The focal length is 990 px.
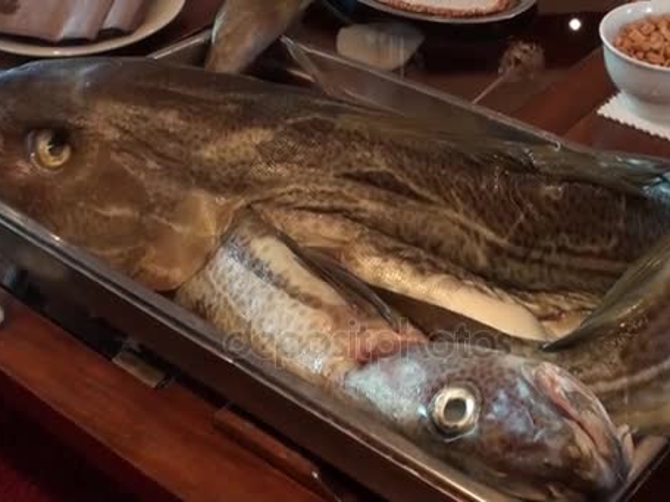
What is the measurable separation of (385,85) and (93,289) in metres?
0.38

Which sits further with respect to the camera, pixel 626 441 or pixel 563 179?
pixel 563 179

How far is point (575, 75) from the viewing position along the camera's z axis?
1.14 m

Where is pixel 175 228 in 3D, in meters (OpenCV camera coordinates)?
(-0.13, -0.02, 0.80)

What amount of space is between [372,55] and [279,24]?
0.15 metres

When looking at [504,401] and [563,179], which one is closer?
[504,401]

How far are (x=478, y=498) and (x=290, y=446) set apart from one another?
0.19 m

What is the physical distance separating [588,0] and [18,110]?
76 cm

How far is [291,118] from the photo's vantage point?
82 centimetres

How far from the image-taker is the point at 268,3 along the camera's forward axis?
1045 mm

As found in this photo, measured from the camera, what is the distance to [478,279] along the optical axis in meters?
0.78

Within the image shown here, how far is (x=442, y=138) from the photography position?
31.6 inches

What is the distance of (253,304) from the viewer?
2.44 ft

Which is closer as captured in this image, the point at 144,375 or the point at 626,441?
the point at 626,441

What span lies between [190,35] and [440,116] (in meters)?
0.37

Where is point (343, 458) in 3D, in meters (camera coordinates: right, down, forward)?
(0.01, 0.14, 0.64)

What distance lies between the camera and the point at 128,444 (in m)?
0.74

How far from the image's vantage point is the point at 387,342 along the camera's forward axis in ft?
2.18

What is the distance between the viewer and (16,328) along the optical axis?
0.84 m

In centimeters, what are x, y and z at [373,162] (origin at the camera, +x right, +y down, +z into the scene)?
(3, -7, 80)

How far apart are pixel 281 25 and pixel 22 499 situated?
22.4 inches
